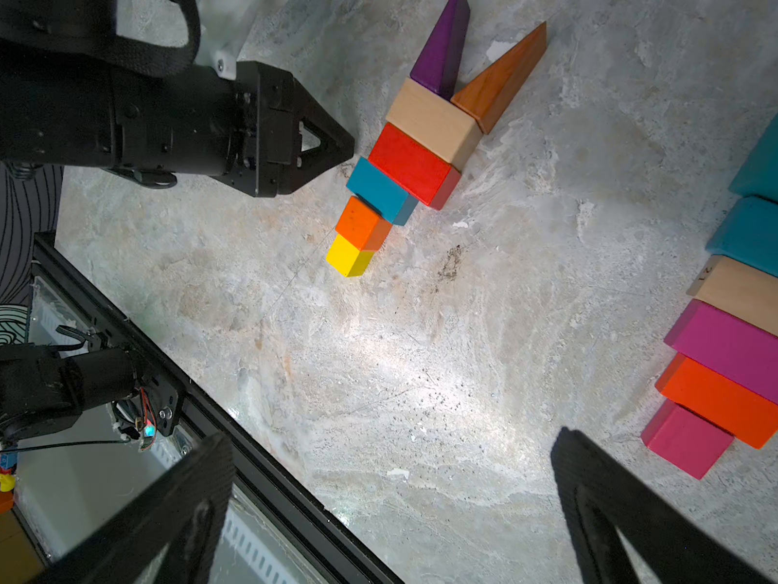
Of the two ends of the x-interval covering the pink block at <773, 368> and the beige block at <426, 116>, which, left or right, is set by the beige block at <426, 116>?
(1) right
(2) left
(2) left
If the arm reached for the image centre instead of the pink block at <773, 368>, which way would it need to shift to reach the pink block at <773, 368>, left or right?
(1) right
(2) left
(1) right
